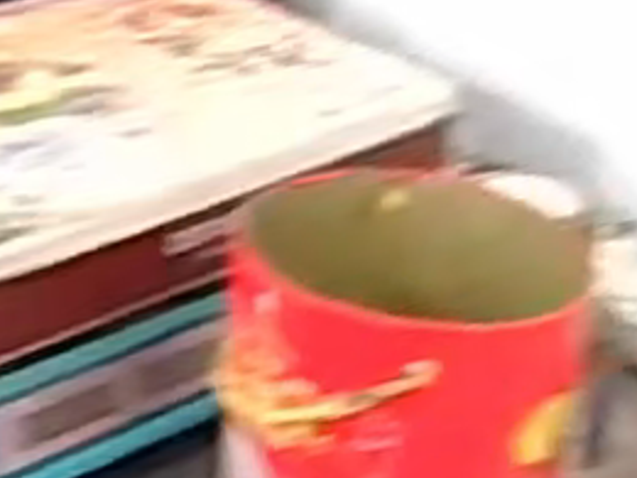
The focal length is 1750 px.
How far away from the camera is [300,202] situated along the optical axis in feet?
2.96

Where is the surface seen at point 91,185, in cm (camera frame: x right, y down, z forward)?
(-11.4, -2.7, 87.5)

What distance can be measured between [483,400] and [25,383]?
0.23m

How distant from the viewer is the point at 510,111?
1.19 metres

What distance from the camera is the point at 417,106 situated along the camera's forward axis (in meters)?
1.02

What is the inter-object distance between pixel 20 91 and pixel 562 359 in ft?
1.22

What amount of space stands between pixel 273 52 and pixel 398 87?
0.283ft

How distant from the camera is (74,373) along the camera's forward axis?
2.914ft

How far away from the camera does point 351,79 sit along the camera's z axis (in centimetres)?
100.7

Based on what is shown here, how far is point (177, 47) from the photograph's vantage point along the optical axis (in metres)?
1.06

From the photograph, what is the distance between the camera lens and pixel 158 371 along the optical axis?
921 mm

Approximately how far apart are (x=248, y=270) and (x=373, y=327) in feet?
0.20

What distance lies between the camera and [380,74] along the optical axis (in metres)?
1.03

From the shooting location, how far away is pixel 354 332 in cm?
77.6

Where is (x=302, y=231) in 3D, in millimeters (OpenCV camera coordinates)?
(-8, -4, 897)

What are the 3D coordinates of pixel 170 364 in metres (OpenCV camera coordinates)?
(-0.078, 0.066, 0.922)
